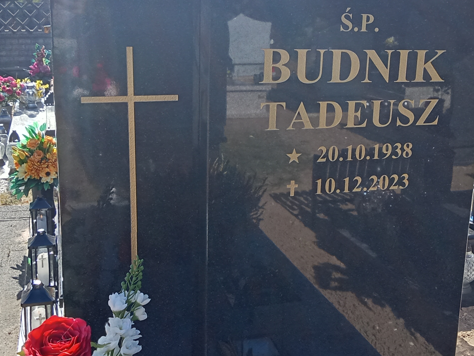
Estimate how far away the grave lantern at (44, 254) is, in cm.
262.1
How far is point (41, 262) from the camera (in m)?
2.562
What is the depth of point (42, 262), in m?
2.562
